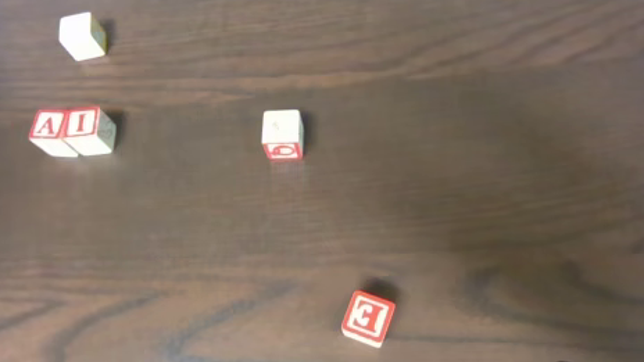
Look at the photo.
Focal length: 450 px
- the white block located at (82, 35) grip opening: 4.1 cm
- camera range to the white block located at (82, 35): 42.6 cm
